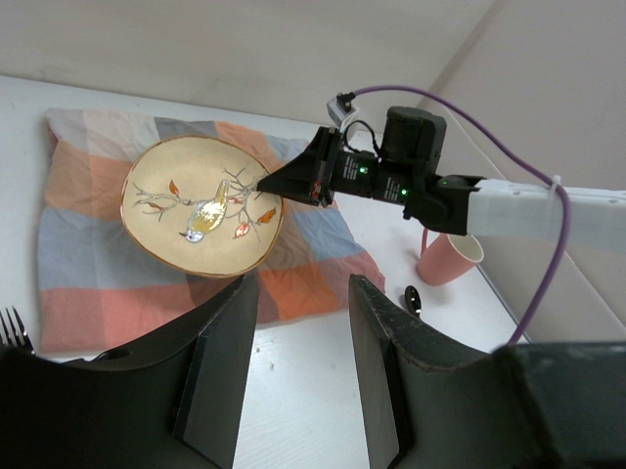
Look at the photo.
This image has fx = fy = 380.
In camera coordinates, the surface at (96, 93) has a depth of 62.0 cm.
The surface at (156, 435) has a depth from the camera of 6.2 cm.
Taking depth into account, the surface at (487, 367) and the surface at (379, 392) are 4.8 cm apart.
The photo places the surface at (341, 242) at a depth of 64.7 cm.
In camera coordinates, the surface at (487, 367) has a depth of 3.9 cm.
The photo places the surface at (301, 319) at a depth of 53.8 cm.
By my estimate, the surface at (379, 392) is 8.2 cm from the camera.
